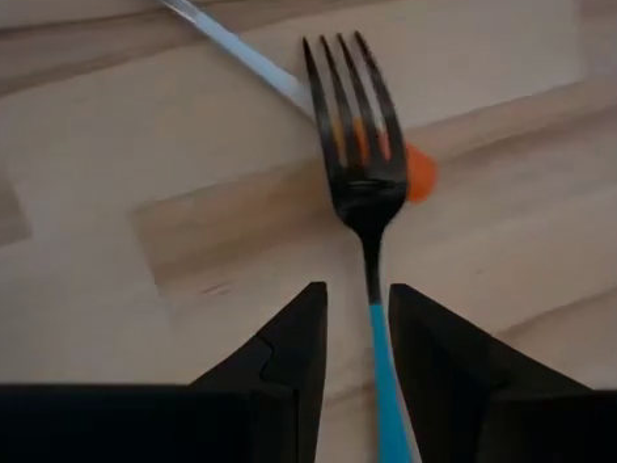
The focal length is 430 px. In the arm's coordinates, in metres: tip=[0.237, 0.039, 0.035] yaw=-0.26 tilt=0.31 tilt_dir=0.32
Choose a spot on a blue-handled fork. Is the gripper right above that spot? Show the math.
Blue-handled fork: pixel (371, 240)
Where the gripper would land: (318, 260)
Error right in the picture: about 0.017 m
Error up in the picture: about 0.008 m
Picture right, in the arm's axes = (cos(yaw), sin(yaw)) = (cos(-0.26), sin(-0.26)) = (0.966, -0.257)
Picture up, in the arm's axes = (-sin(yaw), cos(yaw)) = (0.257, 0.966)
Move = error right * picture right + error up * picture up = 0.017 * (0.966, -0.257) + 0.008 * (0.257, 0.966) = (0.018, 0.003) m
New position = tip + move = (0.237, 0.039) + (0.018, 0.003) = (0.255, 0.042) m
Distance to move = sqrt(0.018^2 + 0.003^2) = 0.018 m
Lined up (within 0.02 m)? 0.018 < 0.02, so yes
